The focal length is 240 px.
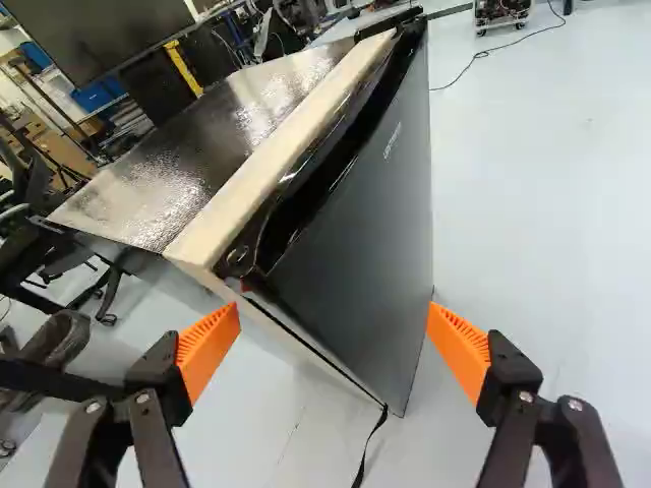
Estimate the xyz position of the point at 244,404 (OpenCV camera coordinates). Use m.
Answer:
(-0.331, 0.545, 0.874)

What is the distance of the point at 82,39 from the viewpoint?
7.596ft

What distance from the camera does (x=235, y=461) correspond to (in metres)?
0.770

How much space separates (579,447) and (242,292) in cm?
17.2

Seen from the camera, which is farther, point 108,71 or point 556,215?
point 108,71

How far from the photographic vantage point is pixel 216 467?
2.544 feet

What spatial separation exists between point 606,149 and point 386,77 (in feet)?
4.772

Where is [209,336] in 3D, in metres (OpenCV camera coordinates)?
(-0.073, 0.047, 0.140)

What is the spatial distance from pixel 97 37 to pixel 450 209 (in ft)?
12.661

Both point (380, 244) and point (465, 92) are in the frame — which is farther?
point (465, 92)

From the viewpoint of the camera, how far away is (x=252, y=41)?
15.171ft

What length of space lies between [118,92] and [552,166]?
4.714 metres

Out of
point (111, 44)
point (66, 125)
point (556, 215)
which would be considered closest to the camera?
point (556, 215)

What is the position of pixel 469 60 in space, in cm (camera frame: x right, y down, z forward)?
(115.7, -168.0, 206.4)

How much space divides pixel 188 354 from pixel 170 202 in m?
0.153

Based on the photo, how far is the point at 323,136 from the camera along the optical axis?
20.9cm

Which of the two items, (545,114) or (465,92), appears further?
(465,92)

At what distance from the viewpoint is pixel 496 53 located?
6.535 ft

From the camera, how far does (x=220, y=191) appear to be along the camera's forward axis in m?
0.197

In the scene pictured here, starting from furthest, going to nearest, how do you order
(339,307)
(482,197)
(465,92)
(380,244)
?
(465,92)
(482,197)
(380,244)
(339,307)

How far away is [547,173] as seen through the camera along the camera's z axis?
1094 millimetres

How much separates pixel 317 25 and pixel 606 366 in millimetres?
6907

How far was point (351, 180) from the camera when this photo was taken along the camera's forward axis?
0.210 m
